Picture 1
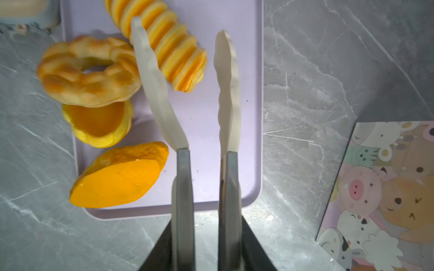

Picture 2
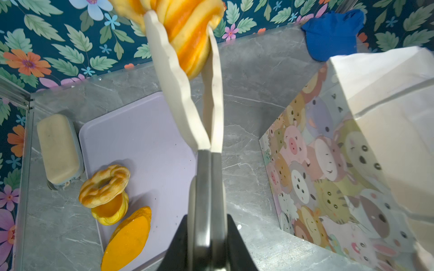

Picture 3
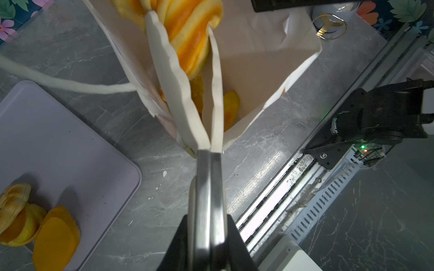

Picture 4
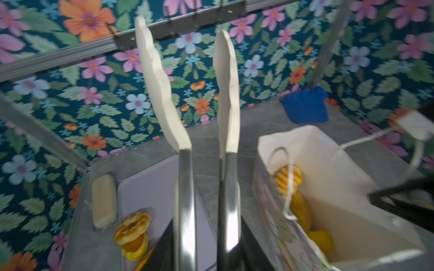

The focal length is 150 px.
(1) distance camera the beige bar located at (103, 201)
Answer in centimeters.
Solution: 51.4cm
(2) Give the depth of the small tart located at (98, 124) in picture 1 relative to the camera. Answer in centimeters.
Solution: 16.2cm
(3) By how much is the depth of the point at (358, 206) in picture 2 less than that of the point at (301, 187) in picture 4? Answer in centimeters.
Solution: 25.2cm
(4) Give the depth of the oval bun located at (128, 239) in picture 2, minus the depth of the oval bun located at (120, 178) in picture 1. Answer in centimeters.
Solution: 12.5cm
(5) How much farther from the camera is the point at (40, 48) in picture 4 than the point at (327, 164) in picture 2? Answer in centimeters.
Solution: 22.1cm
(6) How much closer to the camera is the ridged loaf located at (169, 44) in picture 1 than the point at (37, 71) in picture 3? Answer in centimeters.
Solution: 20.2cm
